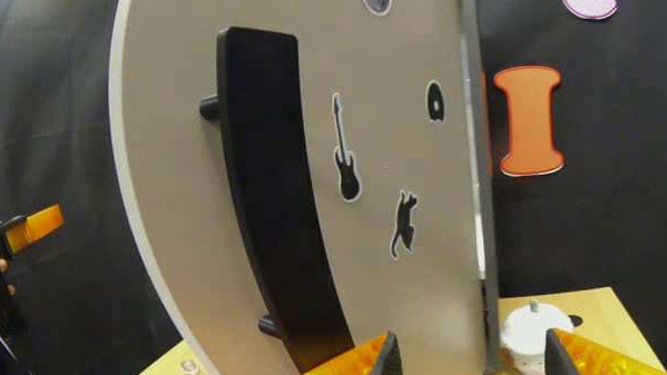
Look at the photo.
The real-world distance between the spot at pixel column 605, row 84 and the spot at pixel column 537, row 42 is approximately 22.4 centimeters.
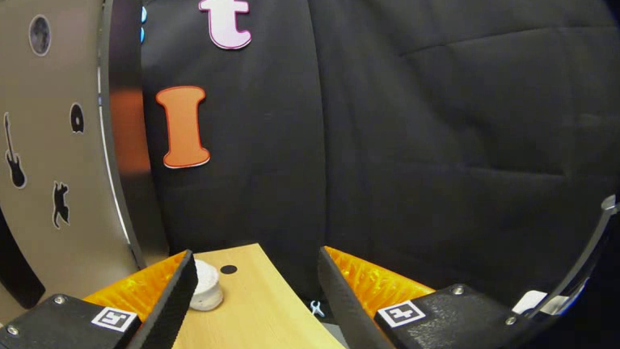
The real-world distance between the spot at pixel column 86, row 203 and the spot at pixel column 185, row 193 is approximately 66.9 centimeters.
